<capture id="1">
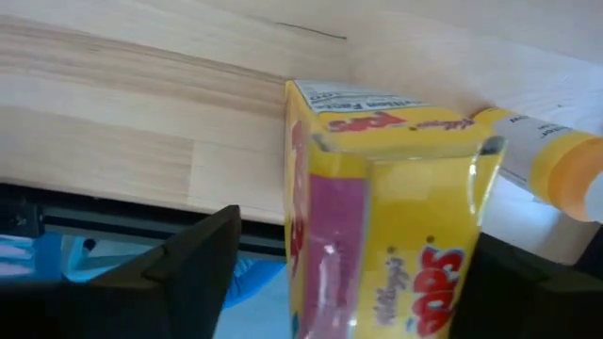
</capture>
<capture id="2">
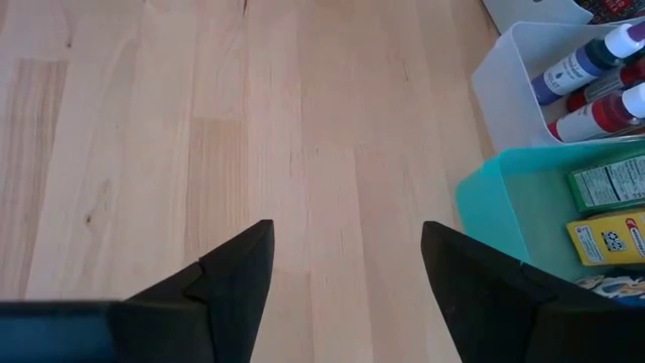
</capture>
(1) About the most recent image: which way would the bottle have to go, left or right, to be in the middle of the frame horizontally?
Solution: Left.
